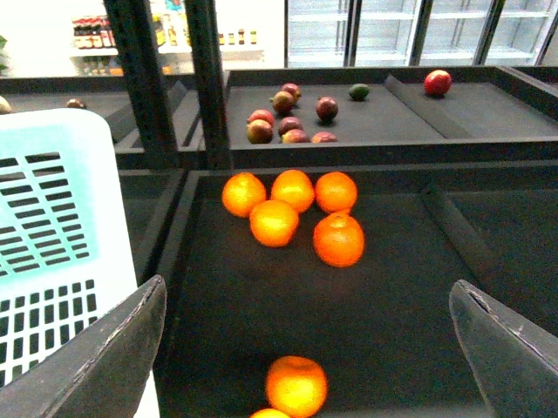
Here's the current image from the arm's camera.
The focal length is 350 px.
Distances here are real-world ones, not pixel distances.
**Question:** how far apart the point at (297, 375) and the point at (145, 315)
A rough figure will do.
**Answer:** 372mm

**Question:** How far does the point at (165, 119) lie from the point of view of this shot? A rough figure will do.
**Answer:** 750mm

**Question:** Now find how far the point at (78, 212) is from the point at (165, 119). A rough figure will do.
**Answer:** 457mm

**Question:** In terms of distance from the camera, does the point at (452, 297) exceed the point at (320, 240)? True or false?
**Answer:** false

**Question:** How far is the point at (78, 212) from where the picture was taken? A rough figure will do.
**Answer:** 343mm

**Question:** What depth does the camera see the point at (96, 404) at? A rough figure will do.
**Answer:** 69mm

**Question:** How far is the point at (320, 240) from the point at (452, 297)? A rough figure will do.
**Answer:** 524mm

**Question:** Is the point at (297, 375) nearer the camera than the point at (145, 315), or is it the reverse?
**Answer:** the point at (145, 315)

